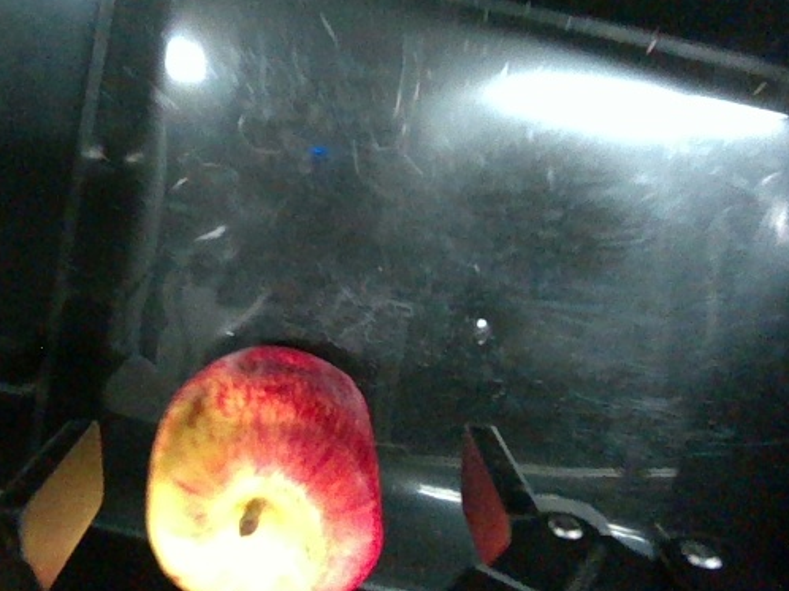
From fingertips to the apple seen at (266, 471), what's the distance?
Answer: 0.3 inches
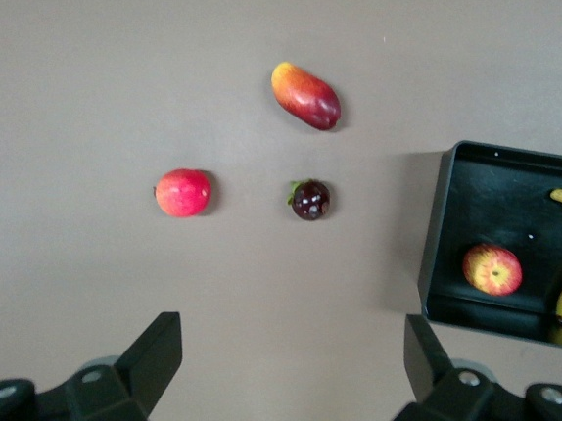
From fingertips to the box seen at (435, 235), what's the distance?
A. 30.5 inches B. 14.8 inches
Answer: B.
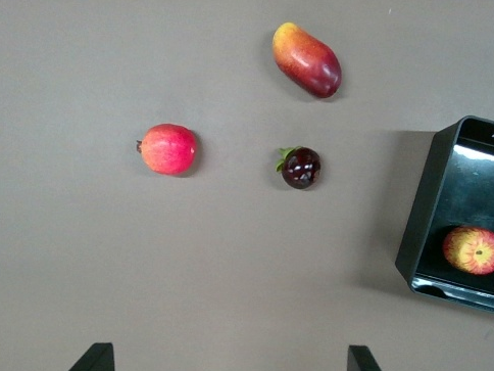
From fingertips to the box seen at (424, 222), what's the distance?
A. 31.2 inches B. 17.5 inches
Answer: B.
